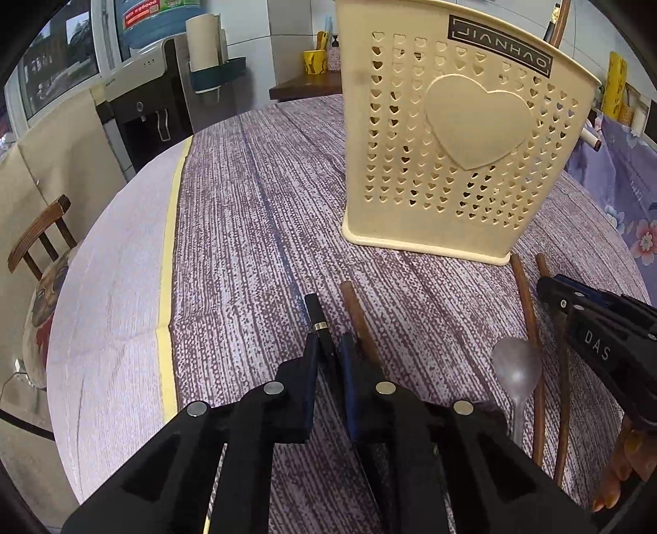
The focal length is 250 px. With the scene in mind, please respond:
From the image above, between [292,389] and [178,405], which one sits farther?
[178,405]

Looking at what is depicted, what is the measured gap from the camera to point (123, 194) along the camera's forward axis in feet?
0.786

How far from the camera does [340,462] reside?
0.091 m

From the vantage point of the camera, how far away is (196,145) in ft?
0.992

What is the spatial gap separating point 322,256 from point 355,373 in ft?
0.304

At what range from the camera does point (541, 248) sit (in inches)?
6.55

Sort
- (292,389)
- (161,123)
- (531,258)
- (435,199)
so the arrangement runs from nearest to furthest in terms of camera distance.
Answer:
1. (292,389)
2. (435,199)
3. (531,258)
4. (161,123)

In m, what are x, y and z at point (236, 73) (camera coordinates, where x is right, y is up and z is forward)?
(-0.259, 0.562, 0.495)

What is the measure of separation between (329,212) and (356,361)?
0.128 m

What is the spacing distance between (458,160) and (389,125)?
0.130 feet

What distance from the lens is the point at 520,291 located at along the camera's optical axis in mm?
141

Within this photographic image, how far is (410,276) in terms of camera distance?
153 millimetres

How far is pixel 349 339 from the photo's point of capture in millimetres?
112

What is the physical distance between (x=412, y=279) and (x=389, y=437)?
0.105 meters

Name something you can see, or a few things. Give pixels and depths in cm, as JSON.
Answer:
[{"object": "spoon", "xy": [515, 370], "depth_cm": 10.8}, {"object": "brown chopstick", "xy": [530, 329], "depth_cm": 12.3}, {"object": "yellow strip", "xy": [171, 247], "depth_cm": 17.6}, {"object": "cream utensil holder", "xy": [464, 136], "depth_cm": 9.3}]

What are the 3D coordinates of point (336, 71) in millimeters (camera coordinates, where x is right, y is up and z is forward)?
(28, 758, 710)

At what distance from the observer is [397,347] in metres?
0.126

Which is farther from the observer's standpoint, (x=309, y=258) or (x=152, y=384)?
(x=309, y=258)
